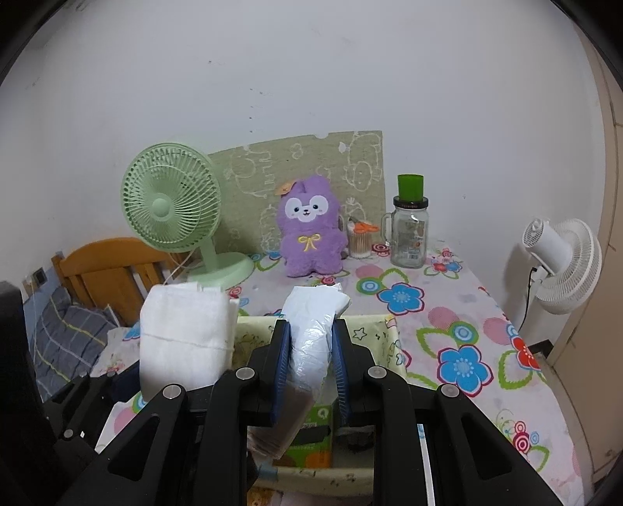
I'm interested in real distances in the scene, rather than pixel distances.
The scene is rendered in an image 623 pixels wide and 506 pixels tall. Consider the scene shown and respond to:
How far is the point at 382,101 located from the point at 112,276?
3.366 feet

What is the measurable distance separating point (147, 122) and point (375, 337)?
2.411ft

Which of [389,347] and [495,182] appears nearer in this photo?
[389,347]

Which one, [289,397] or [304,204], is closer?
[289,397]

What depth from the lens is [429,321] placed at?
1.065ft

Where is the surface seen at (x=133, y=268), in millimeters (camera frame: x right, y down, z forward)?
(-622, 7, 683)

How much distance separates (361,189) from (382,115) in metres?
0.189

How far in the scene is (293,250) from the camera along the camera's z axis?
47.6 centimetres

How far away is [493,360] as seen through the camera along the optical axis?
0.757ft

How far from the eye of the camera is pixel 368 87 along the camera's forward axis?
0.418m

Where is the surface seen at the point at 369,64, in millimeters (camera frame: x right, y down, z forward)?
(136, -460, 386)

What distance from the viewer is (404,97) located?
41.9cm

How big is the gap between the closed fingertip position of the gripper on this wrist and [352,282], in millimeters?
330

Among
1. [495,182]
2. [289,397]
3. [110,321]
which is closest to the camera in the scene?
[289,397]

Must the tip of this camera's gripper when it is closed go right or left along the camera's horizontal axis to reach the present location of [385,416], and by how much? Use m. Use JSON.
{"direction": "right", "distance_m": 0.020}

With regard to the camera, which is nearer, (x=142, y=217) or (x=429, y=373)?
(x=429, y=373)

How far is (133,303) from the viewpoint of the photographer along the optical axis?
28.86 inches

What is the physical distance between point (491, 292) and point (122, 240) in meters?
1.237

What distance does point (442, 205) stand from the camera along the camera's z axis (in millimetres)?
532

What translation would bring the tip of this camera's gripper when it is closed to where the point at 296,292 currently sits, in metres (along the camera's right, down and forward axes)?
(-0.009, -0.022, 0.007)

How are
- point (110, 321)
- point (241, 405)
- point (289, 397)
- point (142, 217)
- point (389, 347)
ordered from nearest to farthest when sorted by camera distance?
point (241, 405), point (289, 397), point (389, 347), point (142, 217), point (110, 321)

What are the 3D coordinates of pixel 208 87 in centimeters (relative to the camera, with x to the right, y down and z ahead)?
(-24.6, -43.9, 42.6)

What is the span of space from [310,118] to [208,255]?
0.388 m

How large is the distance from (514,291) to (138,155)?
1122 mm

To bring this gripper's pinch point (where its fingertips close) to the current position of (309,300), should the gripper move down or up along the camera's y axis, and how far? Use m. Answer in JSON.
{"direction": "up", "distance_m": 0.019}

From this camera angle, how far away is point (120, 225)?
2.000 feet

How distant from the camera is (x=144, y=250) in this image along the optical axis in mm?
615
